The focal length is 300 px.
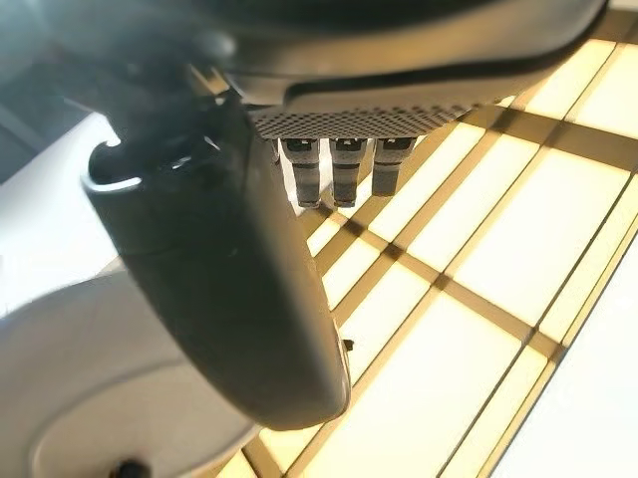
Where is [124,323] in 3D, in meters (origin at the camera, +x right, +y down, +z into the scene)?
(-0.181, 0.068, 0.286)

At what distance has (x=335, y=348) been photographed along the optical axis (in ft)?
0.285

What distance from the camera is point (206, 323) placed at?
0.065 metres

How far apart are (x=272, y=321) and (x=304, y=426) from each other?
4.6 centimetres

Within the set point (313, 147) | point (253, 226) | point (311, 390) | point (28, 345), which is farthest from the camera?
point (28, 345)

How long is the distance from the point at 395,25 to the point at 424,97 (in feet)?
0.065

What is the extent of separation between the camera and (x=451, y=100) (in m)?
0.063

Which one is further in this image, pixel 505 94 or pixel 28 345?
pixel 28 345

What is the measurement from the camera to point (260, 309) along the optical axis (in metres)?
0.066

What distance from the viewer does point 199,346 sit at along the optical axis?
0.069 metres

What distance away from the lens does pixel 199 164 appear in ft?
0.173

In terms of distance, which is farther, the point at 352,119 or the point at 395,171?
the point at 395,171

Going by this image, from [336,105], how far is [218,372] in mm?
68

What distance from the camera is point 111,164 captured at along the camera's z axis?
0.056 meters

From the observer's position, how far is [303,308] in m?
0.071

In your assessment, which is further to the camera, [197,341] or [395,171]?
[395,171]

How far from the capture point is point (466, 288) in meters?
0.588

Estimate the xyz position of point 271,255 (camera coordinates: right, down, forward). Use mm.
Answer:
(-9, 1, 62)

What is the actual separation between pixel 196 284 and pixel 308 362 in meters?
0.035

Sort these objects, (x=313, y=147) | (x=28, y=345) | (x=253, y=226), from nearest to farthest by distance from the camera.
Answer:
(x=253, y=226), (x=313, y=147), (x=28, y=345)

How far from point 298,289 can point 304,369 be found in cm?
2.3

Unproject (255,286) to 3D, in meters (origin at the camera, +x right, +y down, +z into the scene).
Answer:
(-0.013, 0.007, 0.063)

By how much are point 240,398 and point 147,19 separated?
0.079 metres
